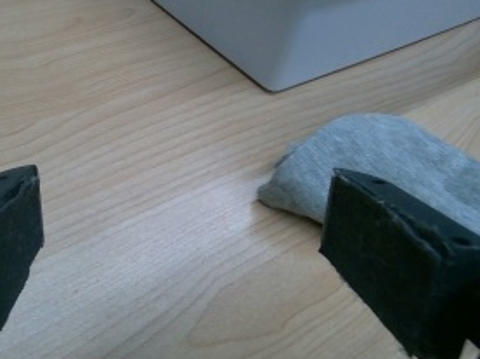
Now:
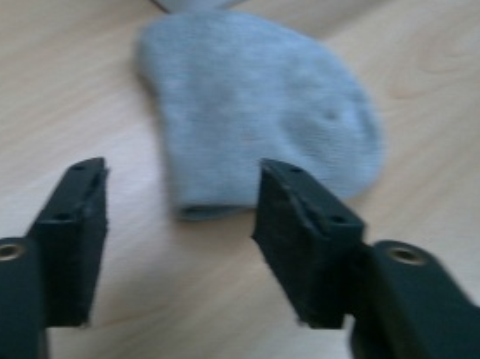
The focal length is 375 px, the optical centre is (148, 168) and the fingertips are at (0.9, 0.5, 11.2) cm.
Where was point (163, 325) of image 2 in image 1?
[274, 348]
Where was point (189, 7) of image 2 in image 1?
[276, 80]
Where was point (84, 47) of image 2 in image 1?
[185, 105]
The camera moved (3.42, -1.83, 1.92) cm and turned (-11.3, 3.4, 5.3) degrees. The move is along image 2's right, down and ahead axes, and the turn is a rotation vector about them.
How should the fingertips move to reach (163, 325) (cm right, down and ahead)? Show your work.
In image 1: (274, 348)
Lens distortion: small
With the camera's turn undone = (274, 348) rotated by (11.3, -3.4, -5.3) degrees = (254, 252)
Shift in x = 254 - 163 = 91 px
Pixels from centre = 254 - 148 = 106 px
Depth = (focal length * move right - pixels from centre * move ahead) / shift = (375 * 3.42 - 106 * 1.92) / 91 = (1282.5 - 203.52) / 91 = 1078.98 / 91 = 11.9 cm
Right of the camera = (x - centre x) * depth / focal length = (163 - 148) * 11.9 / 375 = 0.5 cm
Down from the camera = (y - centre y) * depth / focal length = (325 - 168) * 11.9 / 375 = 5.0 cm
From the fingertips = (right, down, depth) - fingertips = (0.5, 5.0, 11.9) - (0.9, 0.5, 11.2) = (-0.4, 4.5, 0.7) cm
Would the fingertips close on that exact spot? no
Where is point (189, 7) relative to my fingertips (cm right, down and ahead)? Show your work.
In image 1: (276, 80)
Lens distortion: small
With the camera's turn undone = (276, 80) rotated by (11.3, -3.4, -5.3) degrees = (247, -12)
Shift in x = 247 - 189 = 58 px
Pixels from centre = 247 - 148 = 99 px
Depth = (focal length * move right - pixels from centre * move ahead) / shift = (375 * 3.42 - 99 * 1.92) / 58 = (1282.5 - 190.08) / 58 = 1092.42 / 58 = 18.8 cm
Right of the camera = (x - centre x) * depth / focal length = (189 - 148) * 18.8 / 375 = 2.1 cm
Down from the camera = (y - centre y) * depth / focal length = (7 - 168) * 18.8 / 375 = -8.1 cm
From the fingertips = (right, down, depth) - fingertips = (2.1, -8.1, 18.8) - (0.9, 0.5, 11.2) = (1.2, -8.6, 7.6) cm
Would the fingertips close on that exact spot? no
